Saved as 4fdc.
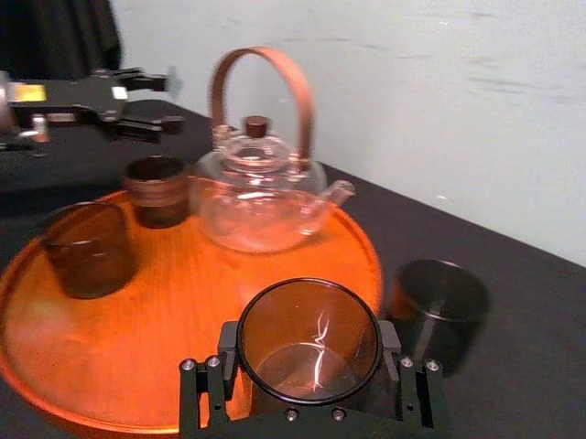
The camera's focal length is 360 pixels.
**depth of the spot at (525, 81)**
37.0 centimetres.

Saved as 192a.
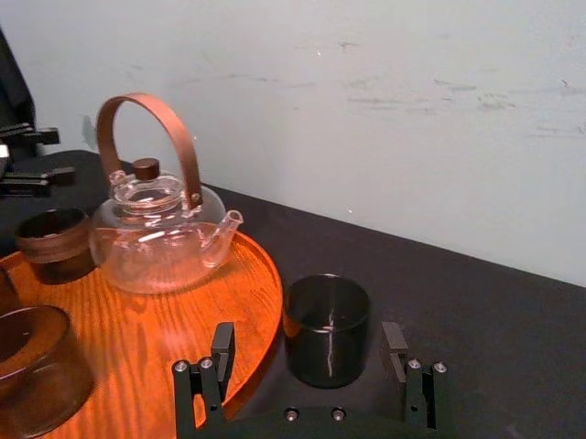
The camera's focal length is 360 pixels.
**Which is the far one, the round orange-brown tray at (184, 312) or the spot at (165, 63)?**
The spot at (165, 63).

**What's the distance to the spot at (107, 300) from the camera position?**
36.3 centimetres.

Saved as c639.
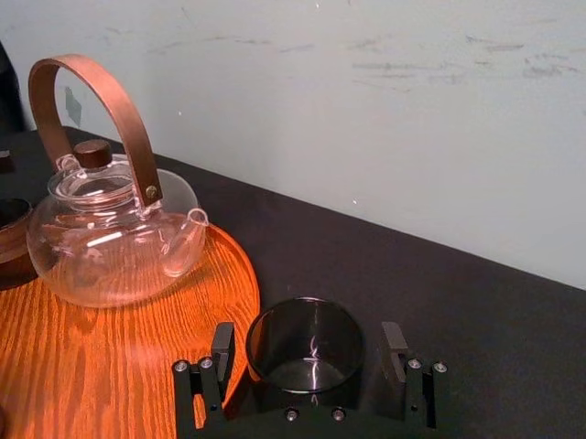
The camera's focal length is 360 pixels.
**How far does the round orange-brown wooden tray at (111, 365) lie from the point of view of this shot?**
25.8 centimetres.

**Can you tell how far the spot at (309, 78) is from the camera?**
38.6 centimetres.

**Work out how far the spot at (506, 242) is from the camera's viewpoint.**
34.1 centimetres.

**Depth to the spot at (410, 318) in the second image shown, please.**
33.5 centimetres.

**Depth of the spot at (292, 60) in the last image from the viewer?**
38.9 centimetres.

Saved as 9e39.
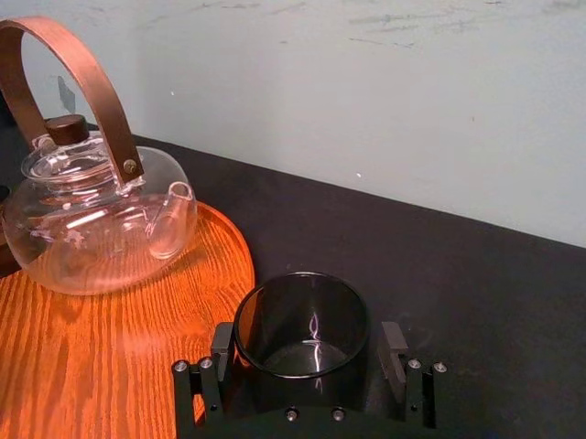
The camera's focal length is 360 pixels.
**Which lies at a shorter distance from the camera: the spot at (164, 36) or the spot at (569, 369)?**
The spot at (569, 369).

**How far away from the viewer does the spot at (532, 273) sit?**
27.2 centimetres.

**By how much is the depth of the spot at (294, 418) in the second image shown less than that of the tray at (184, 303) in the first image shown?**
19.0 centimetres.

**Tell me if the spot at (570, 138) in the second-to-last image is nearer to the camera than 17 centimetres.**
No.

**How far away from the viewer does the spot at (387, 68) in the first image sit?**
46.7 centimetres.

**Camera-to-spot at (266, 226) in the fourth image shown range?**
35.7 centimetres.

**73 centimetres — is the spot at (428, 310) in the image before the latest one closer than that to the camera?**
Yes.

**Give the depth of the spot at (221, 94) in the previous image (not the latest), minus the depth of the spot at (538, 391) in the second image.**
21.5 centimetres.

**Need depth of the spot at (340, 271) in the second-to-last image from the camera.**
34.4 centimetres.

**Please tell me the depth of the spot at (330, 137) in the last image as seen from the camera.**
39.3 centimetres.

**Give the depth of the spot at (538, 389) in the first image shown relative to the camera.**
25.8 centimetres.

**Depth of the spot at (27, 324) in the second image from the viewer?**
26.4 centimetres.

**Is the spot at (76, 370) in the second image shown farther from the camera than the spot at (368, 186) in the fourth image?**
No.

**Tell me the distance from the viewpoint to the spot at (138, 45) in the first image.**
89.4 centimetres.

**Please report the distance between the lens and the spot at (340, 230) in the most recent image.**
34.0 centimetres.

